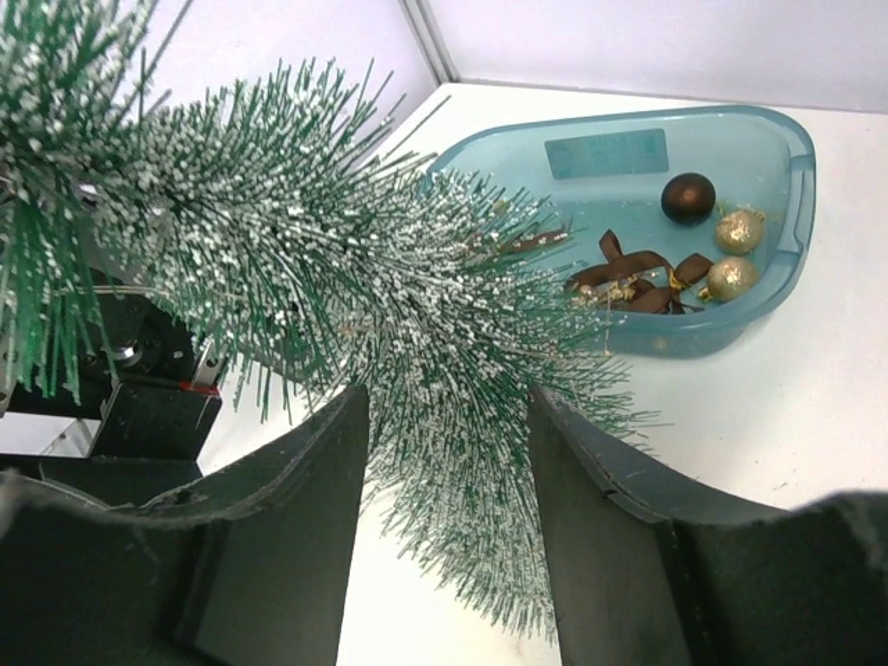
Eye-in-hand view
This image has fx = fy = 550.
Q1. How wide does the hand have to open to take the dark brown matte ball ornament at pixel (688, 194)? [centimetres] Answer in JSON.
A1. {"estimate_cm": 4.6}

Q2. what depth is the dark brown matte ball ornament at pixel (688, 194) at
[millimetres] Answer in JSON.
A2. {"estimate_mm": 501}

